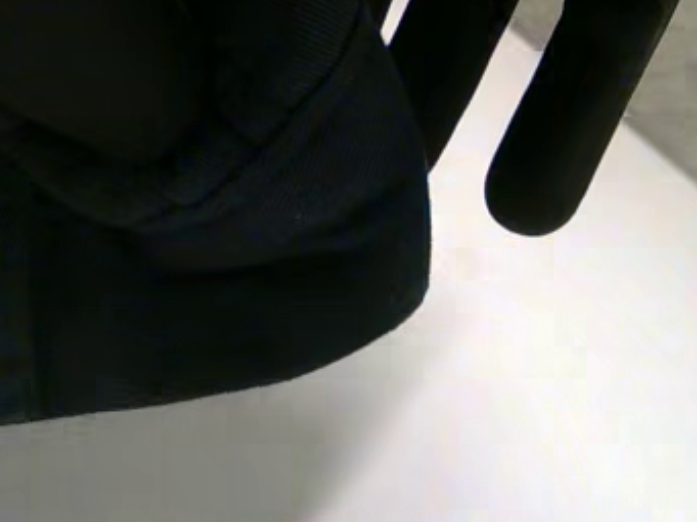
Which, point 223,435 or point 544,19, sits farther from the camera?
point 544,19

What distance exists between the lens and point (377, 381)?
0.807ft

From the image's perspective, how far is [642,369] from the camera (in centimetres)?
34.5

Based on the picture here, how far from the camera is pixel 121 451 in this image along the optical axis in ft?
0.596

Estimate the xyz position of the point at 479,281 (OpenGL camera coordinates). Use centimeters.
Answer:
(5.0, -0.8, -32.0)

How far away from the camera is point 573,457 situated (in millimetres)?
275

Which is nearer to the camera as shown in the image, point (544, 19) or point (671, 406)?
point (671, 406)

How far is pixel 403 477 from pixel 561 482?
0.064 meters

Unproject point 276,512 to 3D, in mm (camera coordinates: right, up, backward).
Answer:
(-17, -59, -194)

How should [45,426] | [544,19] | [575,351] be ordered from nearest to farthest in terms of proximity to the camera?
[45,426] < [575,351] < [544,19]

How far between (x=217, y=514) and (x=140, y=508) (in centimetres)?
1.9

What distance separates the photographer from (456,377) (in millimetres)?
268

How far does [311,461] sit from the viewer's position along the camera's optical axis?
0.211m

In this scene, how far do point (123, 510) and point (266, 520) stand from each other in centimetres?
3.5

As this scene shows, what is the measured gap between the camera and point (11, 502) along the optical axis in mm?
160

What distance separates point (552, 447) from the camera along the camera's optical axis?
0.894ft

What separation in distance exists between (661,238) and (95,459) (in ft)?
1.259

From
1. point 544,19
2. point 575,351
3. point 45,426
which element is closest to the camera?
point 45,426

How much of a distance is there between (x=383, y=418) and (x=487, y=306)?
90mm

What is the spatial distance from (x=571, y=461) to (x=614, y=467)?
2.1 cm

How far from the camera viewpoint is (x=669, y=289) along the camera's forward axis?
42.3cm

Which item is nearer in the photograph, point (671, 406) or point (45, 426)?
point (45, 426)

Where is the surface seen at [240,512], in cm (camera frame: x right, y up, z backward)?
(-2.5, -5.8, -18.9)
